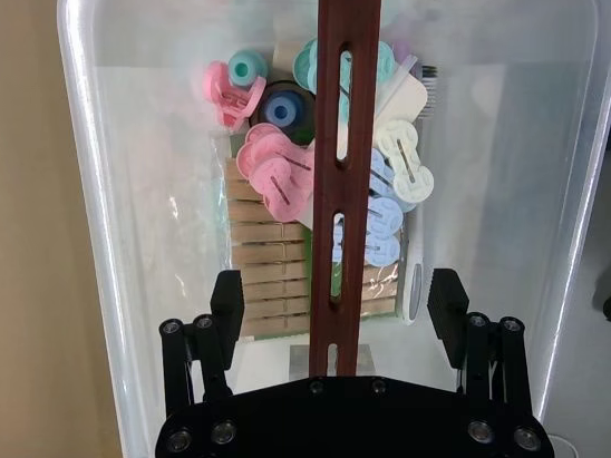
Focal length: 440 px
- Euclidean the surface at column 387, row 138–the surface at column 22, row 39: 282mm
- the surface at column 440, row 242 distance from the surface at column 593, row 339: 963mm
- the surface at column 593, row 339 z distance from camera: 1052mm
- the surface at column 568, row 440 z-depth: 1177mm
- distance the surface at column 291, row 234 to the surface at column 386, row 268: 74mm
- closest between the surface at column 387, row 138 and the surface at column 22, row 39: the surface at column 387, row 138
